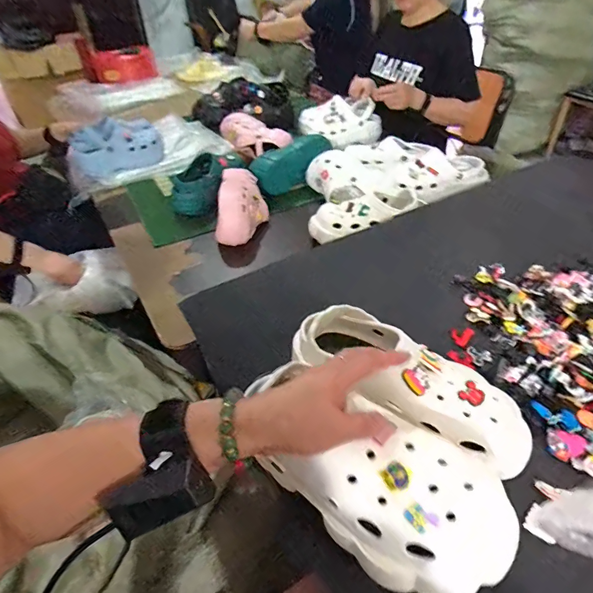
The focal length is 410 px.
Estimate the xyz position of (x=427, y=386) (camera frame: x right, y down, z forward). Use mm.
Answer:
(132, 91, 413)

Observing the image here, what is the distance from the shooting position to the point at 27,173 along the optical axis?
145.6cm

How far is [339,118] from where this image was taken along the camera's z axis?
4.100ft

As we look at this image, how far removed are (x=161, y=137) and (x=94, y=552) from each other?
1050 millimetres

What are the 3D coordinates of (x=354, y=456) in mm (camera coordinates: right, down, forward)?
(50, 136, 348)

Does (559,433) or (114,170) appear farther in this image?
(114,170)

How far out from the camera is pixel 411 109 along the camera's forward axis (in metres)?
1.320

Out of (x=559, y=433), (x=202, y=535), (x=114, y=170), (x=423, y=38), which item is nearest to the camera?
(x=559, y=433)

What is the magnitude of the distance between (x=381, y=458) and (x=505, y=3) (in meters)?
2.774

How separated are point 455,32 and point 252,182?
2.763 ft

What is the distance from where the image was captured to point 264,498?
2.191 ft

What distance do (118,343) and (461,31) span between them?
1.309 m

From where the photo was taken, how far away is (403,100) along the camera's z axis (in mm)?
1290

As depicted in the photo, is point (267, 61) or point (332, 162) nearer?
point (332, 162)

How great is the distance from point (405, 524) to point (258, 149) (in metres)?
1.080

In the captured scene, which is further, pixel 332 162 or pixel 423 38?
pixel 423 38

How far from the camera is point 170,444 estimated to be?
0.991ft

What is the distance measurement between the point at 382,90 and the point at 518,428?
45.83 inches

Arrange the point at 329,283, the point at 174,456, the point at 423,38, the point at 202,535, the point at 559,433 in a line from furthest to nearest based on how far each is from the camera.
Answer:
the point at 423,38 > the point at 329,283 > the point at 202,535 > the point at 559,433 > the point at 174,456

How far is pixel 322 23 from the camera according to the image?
1738 mm

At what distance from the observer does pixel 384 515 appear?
0.332 metres

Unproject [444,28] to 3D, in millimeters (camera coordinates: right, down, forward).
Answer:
(448, -814, 1240)

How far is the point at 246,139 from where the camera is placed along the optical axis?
3.923ft
